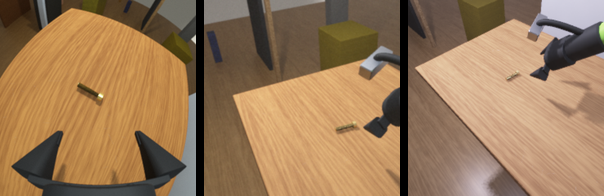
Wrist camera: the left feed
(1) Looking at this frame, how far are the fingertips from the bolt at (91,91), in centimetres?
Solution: 9.9 cm
